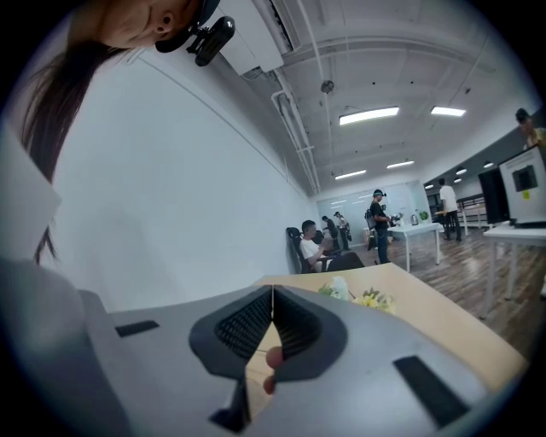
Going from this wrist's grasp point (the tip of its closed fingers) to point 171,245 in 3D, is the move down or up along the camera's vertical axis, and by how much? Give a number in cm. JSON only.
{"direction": "down", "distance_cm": 6.0}

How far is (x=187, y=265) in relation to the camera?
534 mm

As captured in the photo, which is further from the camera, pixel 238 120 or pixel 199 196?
pixel 238 120

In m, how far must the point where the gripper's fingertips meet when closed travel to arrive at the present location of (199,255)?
0.641

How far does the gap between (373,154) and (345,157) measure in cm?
102.0

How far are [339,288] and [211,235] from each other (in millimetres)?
700

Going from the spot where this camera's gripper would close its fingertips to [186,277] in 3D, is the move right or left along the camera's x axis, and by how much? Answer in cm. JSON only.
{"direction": "left", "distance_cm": 40.0}

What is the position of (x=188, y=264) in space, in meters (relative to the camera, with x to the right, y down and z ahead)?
(-0.407, 0.214, 0.544)

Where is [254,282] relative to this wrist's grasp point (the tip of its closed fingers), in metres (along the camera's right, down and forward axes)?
(-0.139, 0.442, 0.859)

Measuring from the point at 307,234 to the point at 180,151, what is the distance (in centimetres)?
171.8

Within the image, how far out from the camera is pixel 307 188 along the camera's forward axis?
497.4cm

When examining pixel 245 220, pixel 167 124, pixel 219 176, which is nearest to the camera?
pixel 167 124

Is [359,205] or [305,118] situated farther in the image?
[359,205]

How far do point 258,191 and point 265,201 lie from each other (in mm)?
155

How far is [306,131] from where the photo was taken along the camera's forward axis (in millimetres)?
2968

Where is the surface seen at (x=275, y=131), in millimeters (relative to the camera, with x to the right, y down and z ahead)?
(68, -2036, 2608)

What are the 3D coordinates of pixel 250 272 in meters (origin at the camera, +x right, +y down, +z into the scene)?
(-0.176, 0.411, 0.957)

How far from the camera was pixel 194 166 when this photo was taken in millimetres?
667

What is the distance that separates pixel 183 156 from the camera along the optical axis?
60.0 cm

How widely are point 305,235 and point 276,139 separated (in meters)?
2.138

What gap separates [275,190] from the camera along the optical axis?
72.35 inches

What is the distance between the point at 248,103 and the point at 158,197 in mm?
2116

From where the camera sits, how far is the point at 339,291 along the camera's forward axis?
16.89 inches

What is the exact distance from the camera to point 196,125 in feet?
2.252

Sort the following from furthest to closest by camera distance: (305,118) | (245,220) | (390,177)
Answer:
(390,177), (305,118), (245,220)

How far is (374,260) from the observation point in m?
2.742

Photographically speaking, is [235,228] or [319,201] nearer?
[235,228]
